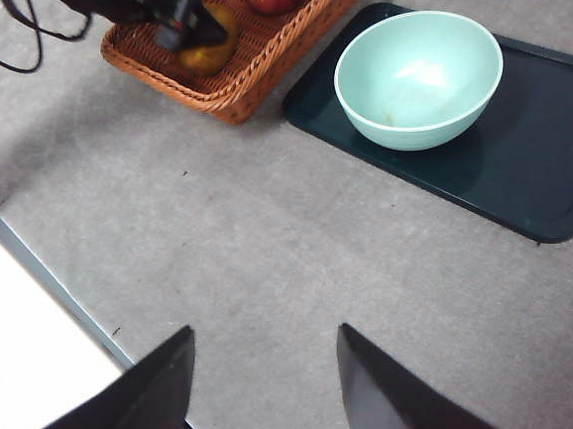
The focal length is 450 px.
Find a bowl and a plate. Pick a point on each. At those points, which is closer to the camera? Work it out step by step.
Bowl: pixel (419, 79), depth: about 39.5 cm
Plate: pixel (523, 174), depth: about 33.7 cm
Compare the depths: 33.7 < 39.5
Closer to the camera: plate
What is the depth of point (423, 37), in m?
0.378
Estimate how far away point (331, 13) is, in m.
0.442
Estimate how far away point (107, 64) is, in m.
0.545
